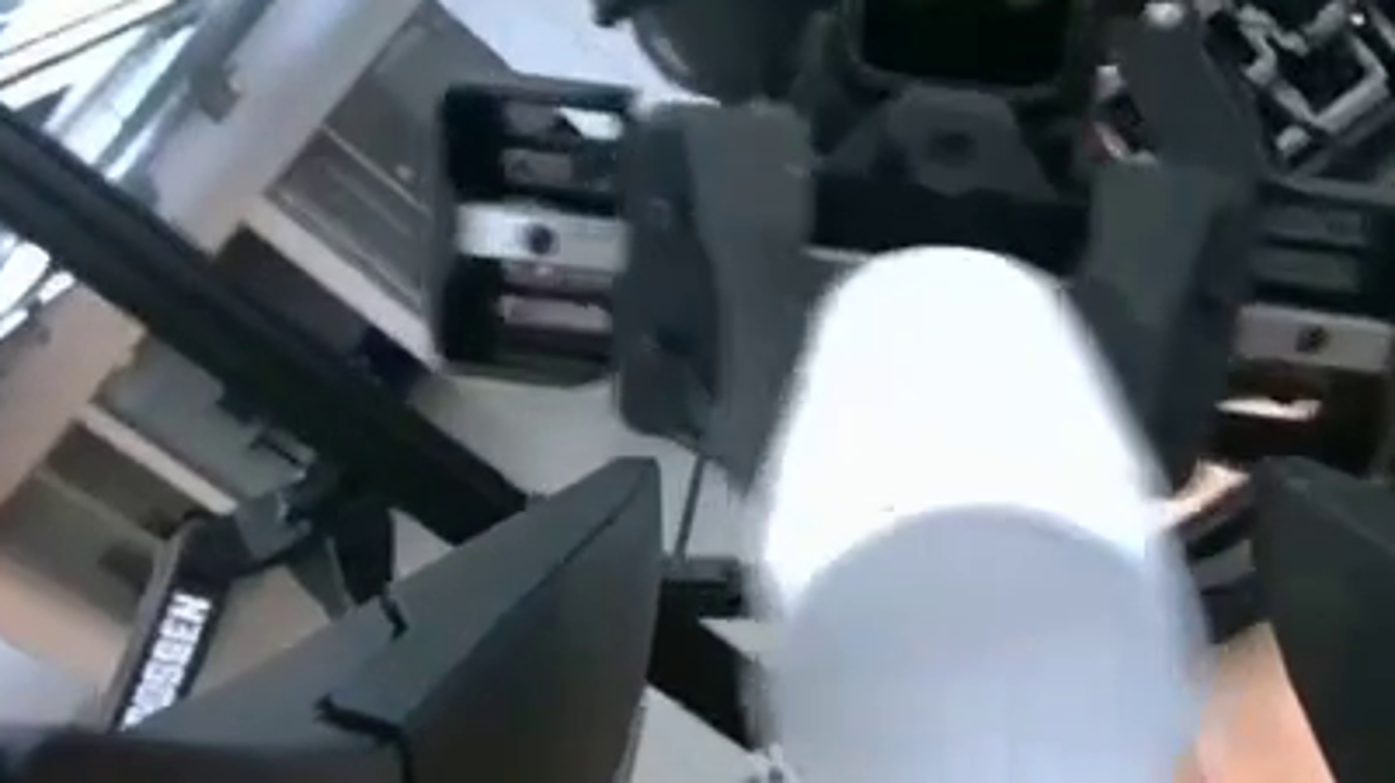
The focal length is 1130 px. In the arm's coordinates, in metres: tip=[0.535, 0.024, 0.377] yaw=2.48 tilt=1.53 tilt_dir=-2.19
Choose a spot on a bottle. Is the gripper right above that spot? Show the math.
Bottle: pixel (961, 551)
Going straight down, the gripper lands at: (950, 501)
Gap right in the image ≈ 0.008 m
Gap up in the image ≈ -0.024 m
Image right, in the arm's axes = (cos(yaw), sin(yaw)) = (cos(2.48), sin(2.48)) = (-0.789, 0.614)
Image up, in the arm's axes = (-sin(yaw), cos(yaw)) = (-0.614, -0.789)
Move = gap right * image right + gap up * image up = 0.008 * (-0.789, 0.614) + (-0.024) * (-0.614, -0.789) = (0.008, 0.024) m
Goal = tip + move = (0.535, 0.024) + (0.008, 0.024) = (0.543, 0.048) m
Length of the move = sqrt(0.008^2 + 0.024^2) = 0.025 m
Lined up (within 0.02 m)? 0.025 >= 0.02, so no
